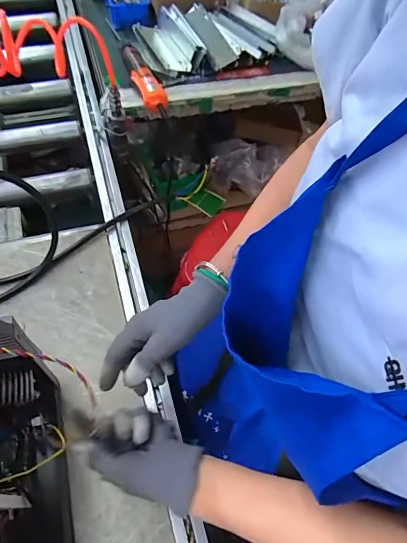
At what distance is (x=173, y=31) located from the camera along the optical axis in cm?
98.3

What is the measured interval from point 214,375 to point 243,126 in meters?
0.972

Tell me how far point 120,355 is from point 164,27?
0.882 metres

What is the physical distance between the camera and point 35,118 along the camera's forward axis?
4.191 feet

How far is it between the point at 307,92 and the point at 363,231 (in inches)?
34.20

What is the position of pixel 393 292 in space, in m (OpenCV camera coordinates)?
(0.097, 0.013, 0.202)

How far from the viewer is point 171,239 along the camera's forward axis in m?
1.278

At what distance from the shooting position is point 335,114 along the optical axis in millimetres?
335

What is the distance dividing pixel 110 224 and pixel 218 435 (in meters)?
0.404

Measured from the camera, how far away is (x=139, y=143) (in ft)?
4.054

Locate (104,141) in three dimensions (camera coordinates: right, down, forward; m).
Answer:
(-0.205, -0.256, 0.828)

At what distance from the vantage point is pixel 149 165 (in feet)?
3.969

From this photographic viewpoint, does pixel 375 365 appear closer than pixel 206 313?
Yes

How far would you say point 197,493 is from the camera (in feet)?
1.148

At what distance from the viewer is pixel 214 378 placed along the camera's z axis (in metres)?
0.534

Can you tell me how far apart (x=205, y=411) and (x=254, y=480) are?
0.249 meters

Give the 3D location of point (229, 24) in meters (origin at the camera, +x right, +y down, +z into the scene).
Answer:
(0.060, -0.577, 0.999)

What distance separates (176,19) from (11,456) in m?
1.001

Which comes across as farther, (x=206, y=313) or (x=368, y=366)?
(x=206, y=313)

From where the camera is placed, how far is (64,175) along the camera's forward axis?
79.5cm
